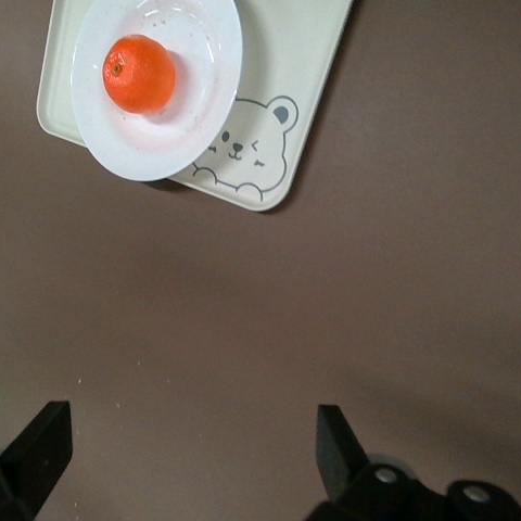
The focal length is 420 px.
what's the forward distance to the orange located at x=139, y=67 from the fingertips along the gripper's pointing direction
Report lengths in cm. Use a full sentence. The forward distance from the fingertips along the tool axis to the orange located at x=139, y=67 is 27.7 cm.
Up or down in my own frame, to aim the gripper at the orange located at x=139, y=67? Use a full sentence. For pointing at the orange located at x=139, y=67, the required vertical shift in the gripper's own frame is up.
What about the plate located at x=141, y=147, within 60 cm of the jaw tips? Yes
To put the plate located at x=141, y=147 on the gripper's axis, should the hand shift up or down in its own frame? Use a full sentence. To aim directly at the plate located at x=141, y=147, the end effector must shift, in its own frame, up.
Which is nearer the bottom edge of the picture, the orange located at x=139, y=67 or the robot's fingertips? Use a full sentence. The robot's fingertips are closer to the bottom edge than the orange located at x=139, y=67.
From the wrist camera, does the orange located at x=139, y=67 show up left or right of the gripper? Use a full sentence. In this image, the orange located at x=139, y=67 sits on the gripper's left.
